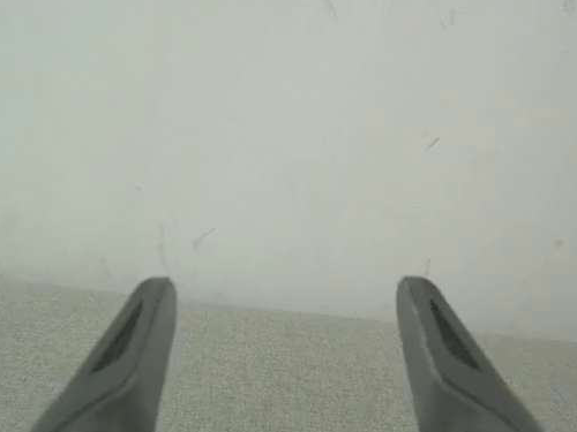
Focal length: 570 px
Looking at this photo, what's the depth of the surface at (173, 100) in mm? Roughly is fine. 497 millimeters
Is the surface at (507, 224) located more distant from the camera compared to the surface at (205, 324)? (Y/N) Y
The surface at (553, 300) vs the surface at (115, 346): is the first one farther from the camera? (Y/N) Y
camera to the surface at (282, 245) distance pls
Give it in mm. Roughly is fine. 559 millimeters
